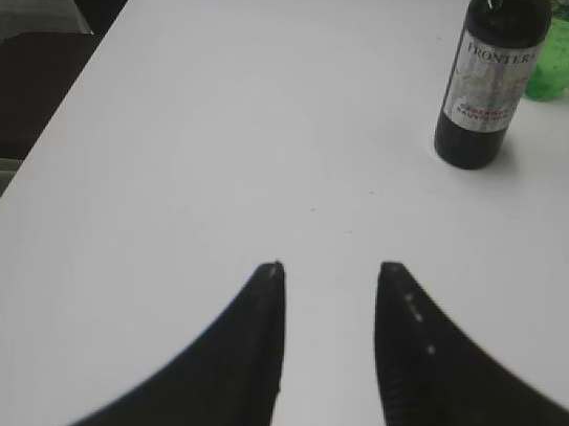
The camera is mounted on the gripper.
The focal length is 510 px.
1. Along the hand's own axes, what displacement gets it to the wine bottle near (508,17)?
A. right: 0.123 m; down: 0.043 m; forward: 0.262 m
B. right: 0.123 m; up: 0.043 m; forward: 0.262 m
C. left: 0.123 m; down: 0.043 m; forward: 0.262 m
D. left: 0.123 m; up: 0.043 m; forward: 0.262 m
B
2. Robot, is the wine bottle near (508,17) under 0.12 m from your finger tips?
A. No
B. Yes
A
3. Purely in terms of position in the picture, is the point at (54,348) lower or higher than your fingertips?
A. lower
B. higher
A
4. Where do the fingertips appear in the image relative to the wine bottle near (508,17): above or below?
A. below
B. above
A
